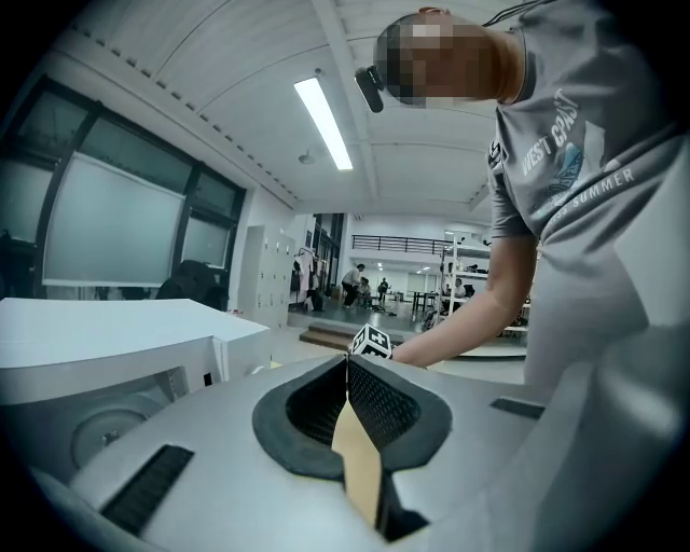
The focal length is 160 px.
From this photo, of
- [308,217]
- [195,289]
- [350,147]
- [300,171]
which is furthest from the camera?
[308,217]

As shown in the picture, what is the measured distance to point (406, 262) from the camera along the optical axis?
4.678 meters

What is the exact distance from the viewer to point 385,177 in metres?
2.505

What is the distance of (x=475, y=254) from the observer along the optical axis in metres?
2.555

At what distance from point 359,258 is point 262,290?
10.500ft

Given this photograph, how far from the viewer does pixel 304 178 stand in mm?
2743

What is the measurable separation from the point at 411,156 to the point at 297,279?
3.267 meters

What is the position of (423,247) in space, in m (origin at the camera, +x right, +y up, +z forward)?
(2.302, 0.857, 4.584)

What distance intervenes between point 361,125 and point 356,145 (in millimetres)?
555

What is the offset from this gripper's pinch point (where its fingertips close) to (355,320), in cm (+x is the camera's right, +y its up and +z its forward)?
(19.2, -94.6, 344.4)

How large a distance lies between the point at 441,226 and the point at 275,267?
4718 mm

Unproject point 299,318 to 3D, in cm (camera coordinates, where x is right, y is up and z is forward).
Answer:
(-103.5, -94.1, 345.3)

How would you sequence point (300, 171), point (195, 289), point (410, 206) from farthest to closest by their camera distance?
point (410, 206) → point (300, 171) → point (195, 289)

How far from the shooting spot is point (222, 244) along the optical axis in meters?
2.356

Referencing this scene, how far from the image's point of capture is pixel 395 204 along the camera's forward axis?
312.5cm

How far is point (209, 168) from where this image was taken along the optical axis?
5.959 feet

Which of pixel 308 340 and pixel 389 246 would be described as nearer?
pixel 308 340

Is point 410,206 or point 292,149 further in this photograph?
point 410,206

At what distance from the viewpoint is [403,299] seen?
4.848 meters

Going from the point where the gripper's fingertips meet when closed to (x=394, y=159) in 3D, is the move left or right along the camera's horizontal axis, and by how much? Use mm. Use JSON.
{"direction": "right", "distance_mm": 687}

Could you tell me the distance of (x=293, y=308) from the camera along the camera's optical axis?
3.891 meters

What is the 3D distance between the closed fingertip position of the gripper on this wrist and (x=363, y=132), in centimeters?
208.2

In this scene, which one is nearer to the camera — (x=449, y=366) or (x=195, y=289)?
(x=195, y=289)

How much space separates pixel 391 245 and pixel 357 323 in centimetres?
265.5

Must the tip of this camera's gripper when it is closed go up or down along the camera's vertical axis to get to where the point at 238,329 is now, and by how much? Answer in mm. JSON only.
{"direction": "down", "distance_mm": 37}

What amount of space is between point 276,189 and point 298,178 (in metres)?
0.520

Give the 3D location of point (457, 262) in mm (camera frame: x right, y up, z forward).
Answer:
(1790, 217, 2324)
